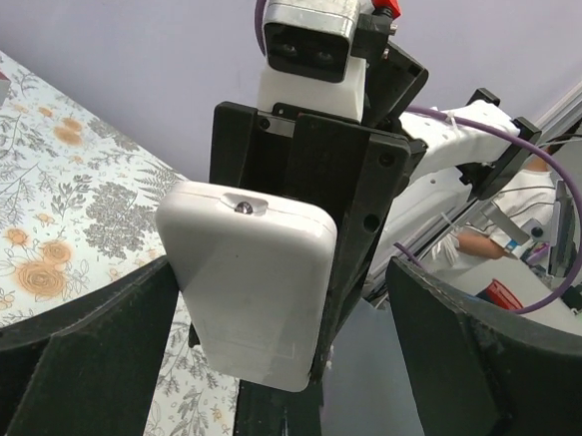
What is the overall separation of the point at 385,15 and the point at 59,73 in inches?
27.17

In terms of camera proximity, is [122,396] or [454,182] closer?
[122,396]

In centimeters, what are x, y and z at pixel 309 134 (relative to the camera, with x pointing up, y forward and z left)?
(4.5, 20.8, -1.0)

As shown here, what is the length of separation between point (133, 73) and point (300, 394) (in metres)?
0.590

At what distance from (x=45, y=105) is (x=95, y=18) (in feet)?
0.576

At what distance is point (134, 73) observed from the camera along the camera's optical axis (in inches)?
26.79

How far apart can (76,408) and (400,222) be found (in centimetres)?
47.3

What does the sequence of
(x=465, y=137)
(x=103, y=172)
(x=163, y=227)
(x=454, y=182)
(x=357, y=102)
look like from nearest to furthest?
(x=163, y=227), (x=357, y=102), (x=465, y=137), (x=454, y=182), (x=103, y=172)

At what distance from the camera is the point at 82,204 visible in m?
0.488

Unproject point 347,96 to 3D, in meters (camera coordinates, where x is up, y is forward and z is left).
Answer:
(0.065, 0.210, -0.031)

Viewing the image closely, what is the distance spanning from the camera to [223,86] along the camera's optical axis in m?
0.693

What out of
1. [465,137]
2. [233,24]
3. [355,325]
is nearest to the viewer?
[465,137]

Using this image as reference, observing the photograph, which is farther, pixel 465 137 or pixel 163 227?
pixel 465 137

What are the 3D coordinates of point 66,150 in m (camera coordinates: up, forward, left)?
(0.096, 0.545, 0.317)

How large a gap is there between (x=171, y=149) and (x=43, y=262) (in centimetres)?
39.7

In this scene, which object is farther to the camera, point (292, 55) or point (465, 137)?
point (465, 137)

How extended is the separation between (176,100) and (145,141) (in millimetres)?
101

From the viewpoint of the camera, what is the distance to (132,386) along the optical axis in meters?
0.103

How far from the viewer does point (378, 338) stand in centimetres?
73.6

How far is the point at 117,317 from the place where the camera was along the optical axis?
0.093 metres

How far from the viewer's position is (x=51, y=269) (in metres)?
0.387

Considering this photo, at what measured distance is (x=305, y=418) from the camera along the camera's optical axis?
0.471 metres

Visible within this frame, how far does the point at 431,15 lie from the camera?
64.3 cm
